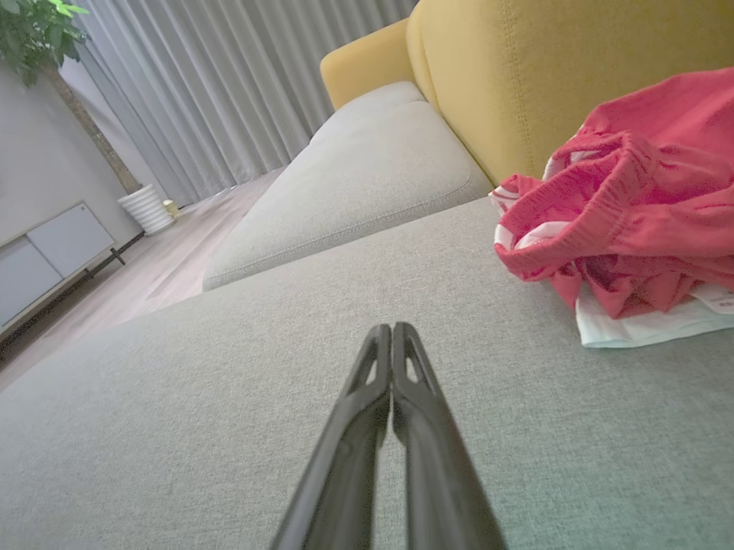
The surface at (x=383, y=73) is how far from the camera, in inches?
About 104.6 inches.
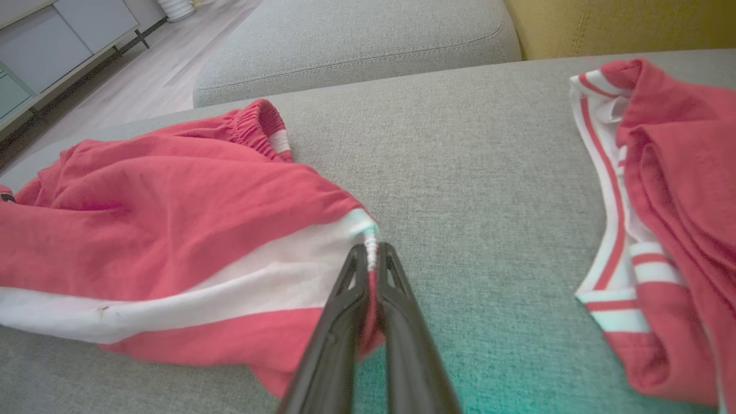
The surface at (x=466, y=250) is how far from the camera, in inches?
About 5.1 inches.
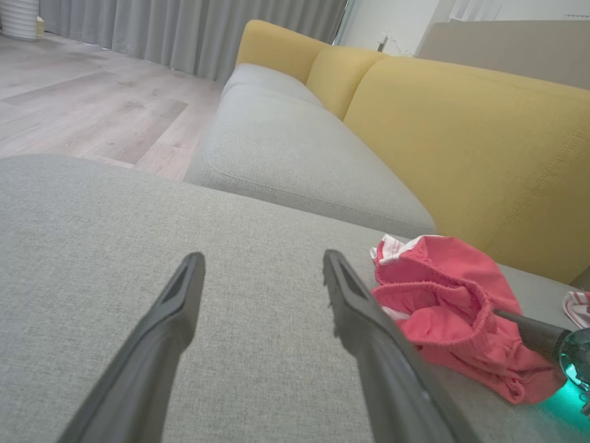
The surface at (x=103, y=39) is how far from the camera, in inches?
About 119.1 inches.
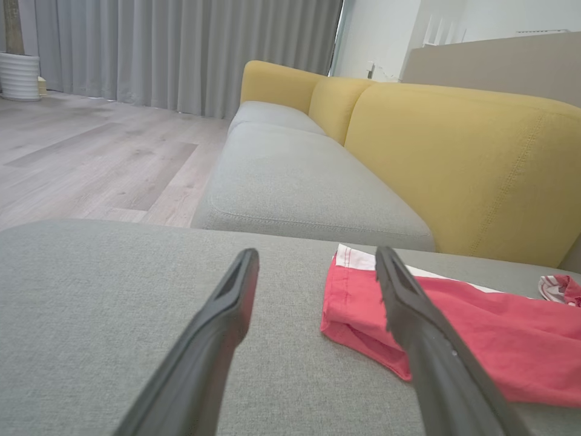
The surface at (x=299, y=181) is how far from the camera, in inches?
About 29.3 inches.
